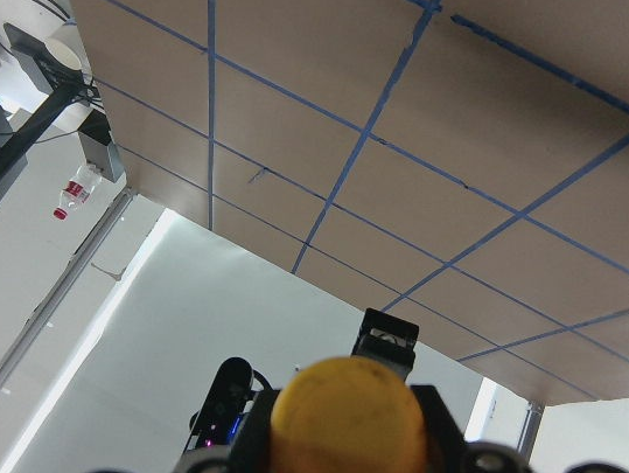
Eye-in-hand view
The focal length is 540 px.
Question: Tell me how far into the scene the surface at (198, 200) sits, measured from the camera.
A: 124.3cm
B: 59.7cm
Answer: A

Question: Check whether the distance from the camera to the surface at (468, 130) is below 100cm.
A: No
B: Yes
Answer: B

Question: Does the camera see the surface at (579, 55) from a shorter distance than the surface at (410, 122)?
A: No
B: Yes
Answer: B

Question: How far would I have to move to get from the surface at (579, 55) to the surface at (374, 50) in a straight line?
A: 10.1cm
B: 43.6cm
C: 90.5cm
D: 21.0cm
Answer: D

Question: Who is nearer to the camera, the surface at (374, 50) or the surface at (64, 130)?
A: the surface at (64, 130)
B: the surface at (374, 50)
Answer: B

